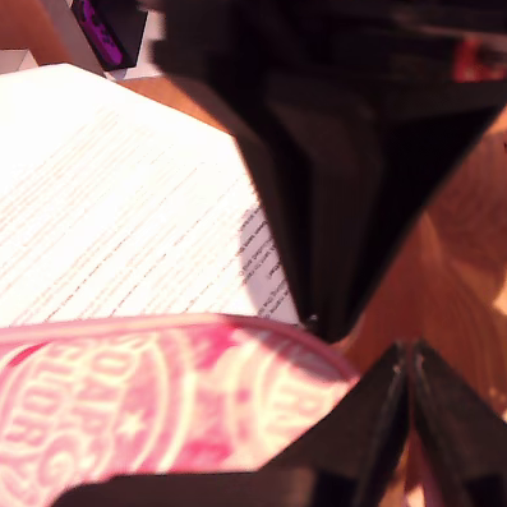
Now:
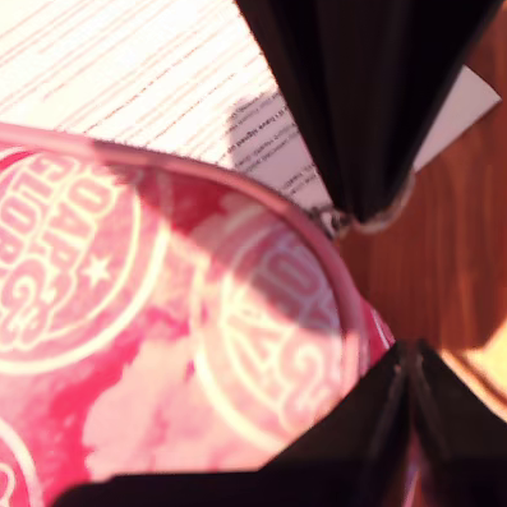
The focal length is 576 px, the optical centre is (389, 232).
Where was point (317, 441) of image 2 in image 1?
on the gripper
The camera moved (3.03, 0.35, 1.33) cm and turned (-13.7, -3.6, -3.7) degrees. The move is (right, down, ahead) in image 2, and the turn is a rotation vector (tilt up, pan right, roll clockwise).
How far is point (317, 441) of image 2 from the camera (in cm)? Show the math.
In image 1: it moves with the camera, so can't triangulate
Depth by eye ~ 8.8 cm
